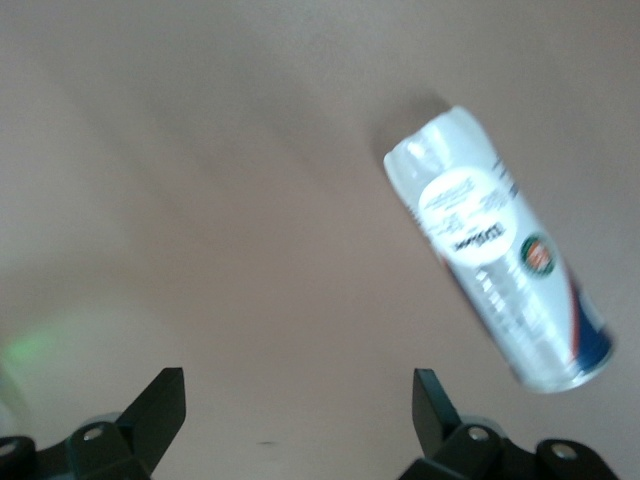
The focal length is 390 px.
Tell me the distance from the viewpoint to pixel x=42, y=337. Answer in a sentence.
From the viewpoint of this photo, pixel x=42, y=337 is 50.5 centimetres away.

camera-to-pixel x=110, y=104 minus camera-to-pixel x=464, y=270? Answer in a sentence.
The depth gap between pixel x=464, y=270 and the farther pixel x=110, y=104 is 12.3 centimetres.

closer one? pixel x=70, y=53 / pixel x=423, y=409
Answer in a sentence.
The nearer to the camera, of pixel x=70, y=53 and pixel x=423, y=409, is pixel x=423, y=409.

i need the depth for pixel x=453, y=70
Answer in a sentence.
Relative to the camera, pixel x=453, y=70 sits at a depth of 31.1 centimetres.

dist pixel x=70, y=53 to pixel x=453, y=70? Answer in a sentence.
The real-world distance between pixel x=70, y=53 and pixel x=453, y=70 is approximately 38.2 centimetres.

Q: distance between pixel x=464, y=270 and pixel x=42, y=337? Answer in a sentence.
The distance separating pixel x=464, y=270 and pixel x=42, y=337 is roughly 53.3 centimetres.

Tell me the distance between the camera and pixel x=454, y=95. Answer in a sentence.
The picture puts pixel x=454, y=95 at a depth of 31.6 centimetres.

